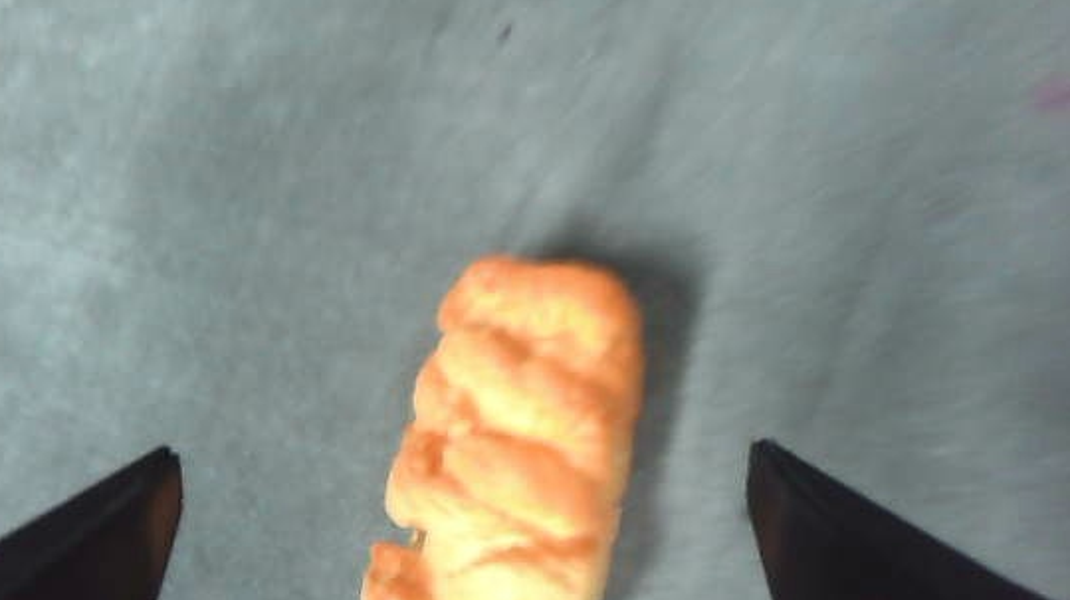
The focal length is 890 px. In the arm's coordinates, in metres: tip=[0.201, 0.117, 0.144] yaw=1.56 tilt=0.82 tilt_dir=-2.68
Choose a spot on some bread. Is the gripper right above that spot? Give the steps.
Bread: at (514, 470)
Going straight down, the gripper lands at: (675, 521)
Offset right in the picture ≈ -0.026 m
Offset up in the picture ≈ 0.010 m
Picture right, in the arm's axes = (cos(yaw), sin(yaw)) = (cos(1.56), sin(1.56)) = (0.011, 1.000)
Picture up, in the arm's axes = (-sin(yaw), cos(yaw)) = (-1.000, 0.011)
Move = offset right * picture right + offset up * picture up = -0.026 * (0.011, 1.000) + 0.010 * (-1.000, 0.011) = (-0.010, -0.026) m
Target = tip + move = (0.201, 0.117) + (-0.010, -0.026) = (0.191, 0.091) m
Distance to move = sqrt((-0.010)^2 + (-0.026)^2) = 0.028 m
Lined up (within 0.02 m)? 0.028 >= 0.02, so no
